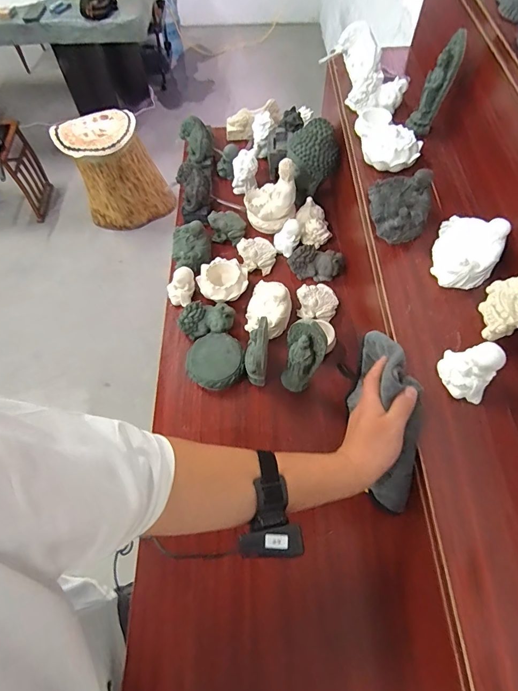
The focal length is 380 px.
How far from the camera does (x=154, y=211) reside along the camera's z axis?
85.21 inches

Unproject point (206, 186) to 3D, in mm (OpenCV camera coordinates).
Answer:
(-131, -396, 966)

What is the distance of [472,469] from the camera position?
19.16 inches

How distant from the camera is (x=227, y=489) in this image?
0.437m

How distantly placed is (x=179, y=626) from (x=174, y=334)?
0.504m

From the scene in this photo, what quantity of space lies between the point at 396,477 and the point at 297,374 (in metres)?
0.258

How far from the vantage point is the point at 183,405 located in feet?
2.407

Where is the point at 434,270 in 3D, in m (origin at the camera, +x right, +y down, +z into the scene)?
(0.280, -0.119, 0.622)

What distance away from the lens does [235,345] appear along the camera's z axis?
75.0 centimetres

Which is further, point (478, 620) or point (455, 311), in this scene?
point (455, 311)

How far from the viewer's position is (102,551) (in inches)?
13.16

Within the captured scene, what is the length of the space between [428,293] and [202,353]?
41.4cm

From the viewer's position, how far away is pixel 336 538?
59.8cm

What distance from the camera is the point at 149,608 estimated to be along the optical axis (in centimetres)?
56.9

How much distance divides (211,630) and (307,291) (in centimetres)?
60.0

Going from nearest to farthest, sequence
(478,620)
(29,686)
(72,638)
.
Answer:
1. (29,686)
2. (72,638)
3. (478,620)

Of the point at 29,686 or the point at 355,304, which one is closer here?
the point at 29,686

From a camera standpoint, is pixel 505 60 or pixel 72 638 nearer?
pixel 72 638

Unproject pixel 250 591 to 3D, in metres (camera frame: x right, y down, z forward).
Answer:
(-0.013, 0.374, 0.578)

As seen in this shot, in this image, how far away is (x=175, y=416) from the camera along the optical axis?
28.36 inches

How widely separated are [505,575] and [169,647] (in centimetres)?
45.9

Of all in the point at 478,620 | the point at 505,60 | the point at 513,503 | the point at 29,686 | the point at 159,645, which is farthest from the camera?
the point at 505,60

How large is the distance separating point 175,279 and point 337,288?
1.161 feet
